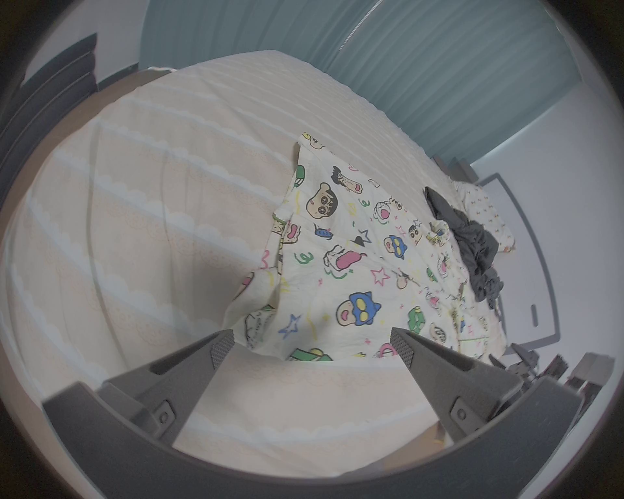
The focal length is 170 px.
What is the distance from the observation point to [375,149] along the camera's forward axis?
17.32 inches

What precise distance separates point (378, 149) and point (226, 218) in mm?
501

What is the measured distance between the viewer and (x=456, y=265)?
1.261 feet

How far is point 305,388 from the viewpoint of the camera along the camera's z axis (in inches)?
4.88

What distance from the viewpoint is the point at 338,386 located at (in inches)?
5.41

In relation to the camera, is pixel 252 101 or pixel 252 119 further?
pixel 252 101

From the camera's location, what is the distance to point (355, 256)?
191mm

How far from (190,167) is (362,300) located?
246mm

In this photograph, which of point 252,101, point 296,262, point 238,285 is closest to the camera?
point 238,285

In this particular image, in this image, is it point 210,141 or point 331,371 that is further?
point 210,141

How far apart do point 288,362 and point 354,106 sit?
87.2 cm

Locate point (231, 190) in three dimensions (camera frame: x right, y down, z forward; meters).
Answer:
(-0.088, -0.066, 0.171)

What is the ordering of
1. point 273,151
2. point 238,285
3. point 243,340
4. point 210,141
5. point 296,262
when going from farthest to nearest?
point 273,151, point 210,141, point 296,262, point 238,285, point 243,340

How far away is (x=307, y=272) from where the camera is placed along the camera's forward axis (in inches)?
6.29

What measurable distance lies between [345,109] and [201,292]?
0.690 meters

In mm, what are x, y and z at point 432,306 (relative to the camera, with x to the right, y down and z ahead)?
(216, 100, 250)

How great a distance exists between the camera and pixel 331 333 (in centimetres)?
15.5

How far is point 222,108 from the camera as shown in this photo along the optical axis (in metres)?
0.214

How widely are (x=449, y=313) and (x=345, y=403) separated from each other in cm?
29.3

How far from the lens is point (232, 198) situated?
6.61 inches

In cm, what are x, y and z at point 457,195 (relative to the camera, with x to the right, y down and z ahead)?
(113.1, -41.5, 100.6)

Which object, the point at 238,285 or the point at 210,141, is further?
the point at 210,141

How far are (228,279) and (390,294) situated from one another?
0.187 m
